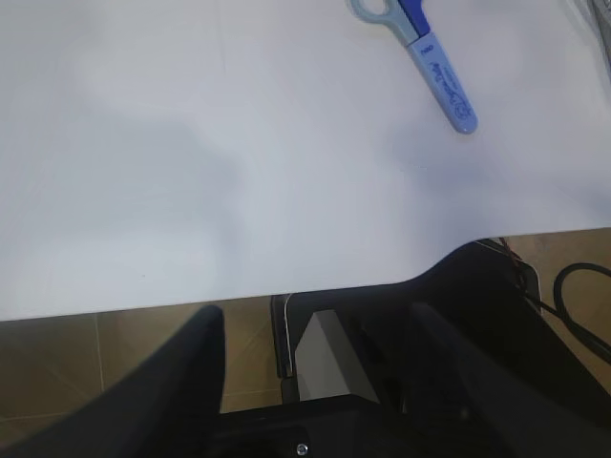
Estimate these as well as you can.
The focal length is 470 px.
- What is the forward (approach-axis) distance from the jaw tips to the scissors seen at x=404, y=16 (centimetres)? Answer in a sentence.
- The remaining forward travel before the fingers are even with the scissors seen at x=404, y=16 is 22.1 cm.
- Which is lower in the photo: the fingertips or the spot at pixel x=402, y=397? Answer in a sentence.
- In the photo, the spot at pixel x=402, y=397 appears lower than the fingertips.
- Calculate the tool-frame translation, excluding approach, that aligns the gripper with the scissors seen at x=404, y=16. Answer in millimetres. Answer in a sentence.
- To line the gripper up with the scissors seen at x=404, y=16 in its own frame, it should move 58 mm to the right and 82 mm up.
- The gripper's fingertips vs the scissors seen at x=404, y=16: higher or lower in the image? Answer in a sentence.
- The gripper's fingertips are lower in the image.
